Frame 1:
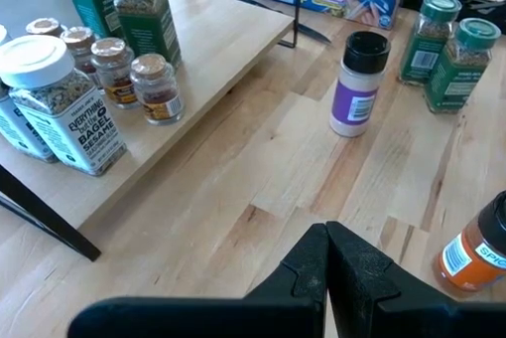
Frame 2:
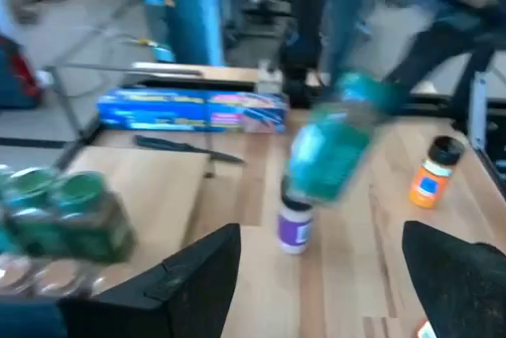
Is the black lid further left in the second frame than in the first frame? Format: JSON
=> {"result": "no"}
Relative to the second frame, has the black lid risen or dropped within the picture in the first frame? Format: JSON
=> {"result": "risen"}
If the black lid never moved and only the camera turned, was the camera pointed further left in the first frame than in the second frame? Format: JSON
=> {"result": "no"}
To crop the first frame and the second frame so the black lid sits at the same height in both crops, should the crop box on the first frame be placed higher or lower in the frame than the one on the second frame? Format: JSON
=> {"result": "higher"}
